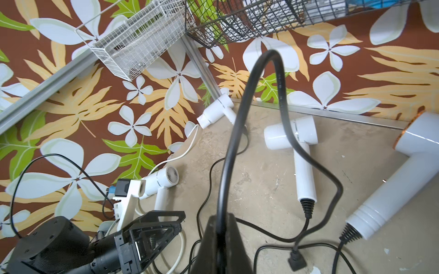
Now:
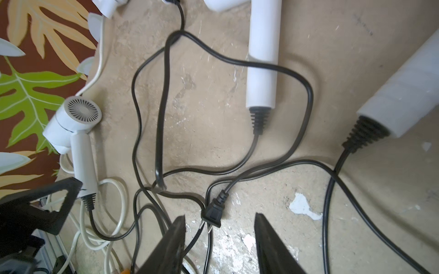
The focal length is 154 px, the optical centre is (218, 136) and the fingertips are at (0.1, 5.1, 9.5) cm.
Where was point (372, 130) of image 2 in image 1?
[353, 233]
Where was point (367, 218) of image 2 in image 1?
out of view
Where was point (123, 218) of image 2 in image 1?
[179, 261]
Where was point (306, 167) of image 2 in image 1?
[320, 249]
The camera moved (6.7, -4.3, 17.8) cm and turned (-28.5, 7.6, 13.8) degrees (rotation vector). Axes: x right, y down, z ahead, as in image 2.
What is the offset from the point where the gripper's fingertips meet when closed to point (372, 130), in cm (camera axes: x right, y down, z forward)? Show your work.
In image 1: (353, 233)
Lens distortion: small
Corrected for the turn = (353, 233) rotated by (28.5, -7.6, -13.8) degrees = (316, 118)
Shift in x = 316 - 372 = -56 px
Pixels from centre = 316 - 218 = 98 px
Depth = (focal length * move right - pixels from centre * move ahead) / shift = (154 * 6.7 - 98 * 17.8) / (-56) = (1031.8 - 1744.4) / (-56) = -712.6 / (-56) = 12.7 cm
Right of the camera = (x - centre x) * depth / focal length = (372 - 218) * 12.7 / 154 = 12.7 cm
Down from the camera = (y - centre y) * depth / focal length = (130 - 136) * 12.7 / 154 = -0.5 cm
From the fingertips = (right, down, depth) - fingertips = (12.7, -0.5, 12.7) - (0.1, 5.1, 9.5) = (12.6, -5.6, 3.2) cm
Is that point where the fingertips would close? no
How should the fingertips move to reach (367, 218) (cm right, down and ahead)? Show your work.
In image 1: out of view, so can't triangulate
Depth by eye ≈ 13.5 cm
Right of the camera ≈ 13.1 cm
Down from the camera ≈ 6.7 cm
From the fingertips = (right, down, depth) - fingertips = (13.1, 6.7, 13.5) - (0.1, 5.1, 9.5) = (13.0, 1.6, 4.0) cm
Is that point where the fingertips would close? no
